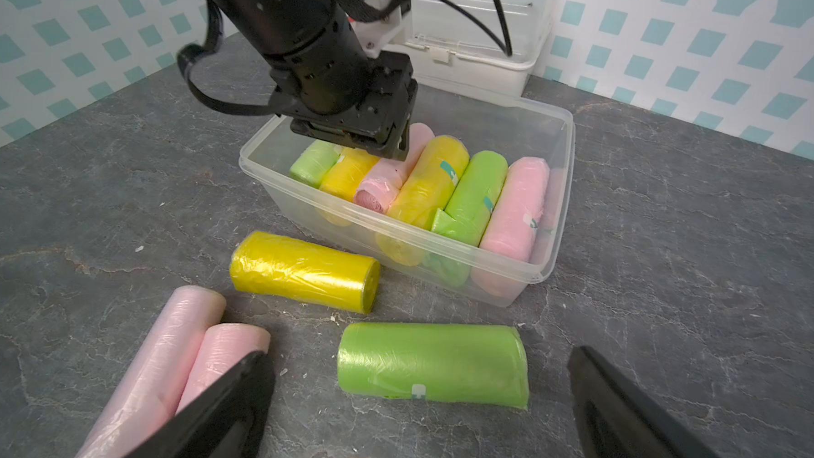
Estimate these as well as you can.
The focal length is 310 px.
(1) Is the pink roll seen at column 380, row 187 leftward or rightward of the gripper?
1) right
2) left
Solution: 2
(2) Which way, and how far, should the hand shift sideways to be centered on the storage box seen at column 513, row 126?
1) 4 inches to the left
2) 4 inches to the right
Solution: 2
(3) can u tell if the green roll seen at column 446, row 363 is left or right of gripper
1) right
2) left
Solution: 1
(4) Compute the distance along the gripper's forward axis from the finger tips to the yellow roll seen at column 298, row 270.
1) 4 inches
2) 13 inches
3) 6 inches
4) 9 inches
Solution: 3
